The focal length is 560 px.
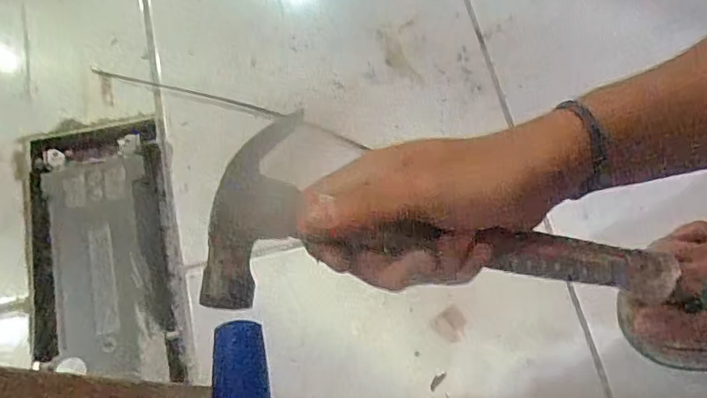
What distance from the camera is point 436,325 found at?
0.433m

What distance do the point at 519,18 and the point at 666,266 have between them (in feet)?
1.030

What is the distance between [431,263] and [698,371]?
0.925 ft

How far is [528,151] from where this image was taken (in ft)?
0.890

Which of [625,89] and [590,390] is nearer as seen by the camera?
[625,89]

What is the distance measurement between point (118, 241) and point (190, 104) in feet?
0.430

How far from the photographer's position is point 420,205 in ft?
0.869

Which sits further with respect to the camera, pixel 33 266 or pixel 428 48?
pixel 428 48

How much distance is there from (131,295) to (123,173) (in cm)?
10.3

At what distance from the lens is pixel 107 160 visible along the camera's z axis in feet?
1.581

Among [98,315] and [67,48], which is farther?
[67,48]

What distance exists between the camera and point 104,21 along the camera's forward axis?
1.698 ft

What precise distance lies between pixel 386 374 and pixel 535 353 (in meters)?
0.116

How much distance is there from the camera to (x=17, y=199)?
0.461 m

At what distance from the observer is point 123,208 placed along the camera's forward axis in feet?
1.533

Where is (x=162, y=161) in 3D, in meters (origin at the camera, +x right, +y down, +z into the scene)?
(-0.164, -0.033, 0.488)

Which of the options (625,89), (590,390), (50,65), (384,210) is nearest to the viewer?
(384,210)

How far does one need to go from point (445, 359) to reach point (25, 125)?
1.307ft

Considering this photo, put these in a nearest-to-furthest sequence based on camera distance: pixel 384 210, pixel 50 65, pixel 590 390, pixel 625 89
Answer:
pixel 384 210, pixel 625 89, pixel 590 390, pixel 50 65

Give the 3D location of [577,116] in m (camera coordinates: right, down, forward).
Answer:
(0.116, -0.043, 0.286)

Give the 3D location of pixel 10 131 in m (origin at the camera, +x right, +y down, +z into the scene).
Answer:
(-0.287, -0.056, 0.479)

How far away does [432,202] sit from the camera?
264mm

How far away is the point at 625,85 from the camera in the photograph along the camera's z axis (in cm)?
30.8
